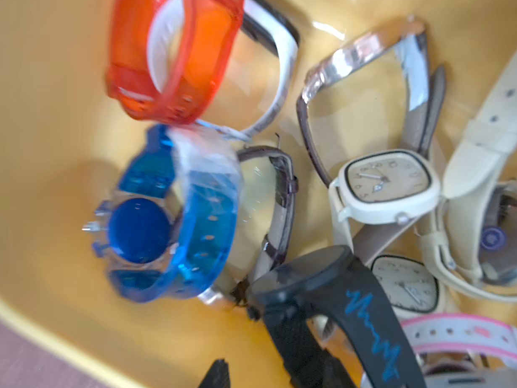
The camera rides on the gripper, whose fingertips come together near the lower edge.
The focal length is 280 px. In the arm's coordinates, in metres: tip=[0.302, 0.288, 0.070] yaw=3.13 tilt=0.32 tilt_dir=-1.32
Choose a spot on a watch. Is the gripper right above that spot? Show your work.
Watch: at (324, 282)
Spot straight below the gripper: (291, 298)
Error right in the image ≈ 0.014 m
Error up in the image ≈ 0.030 m
Image right, in the arm's axes = (cos(yaw), sin(yaw)) = (cos(3.13), sin(3.13)) = (-1.000, 0.012)
Image up, in the arm's axes = (-sin(yaw), cos(yaw)) = (-0.012, -1.000)
Move = error right * image right + error up * image up = 0.014 * (-1.000, 0.012) + 0.030 * (-0.012, -1.000) = (-0.014, -0.030) m
Target = tip + move = (0.302, 0.288) + (-0.014, -0.030) = (0.288, 0.258) m
Length of the move = sqrt((-0.014)^2 + (-0.030)^2) = 0.033 m
Lined up (within 0.02 m)? 0.033 >= 0.02, so no
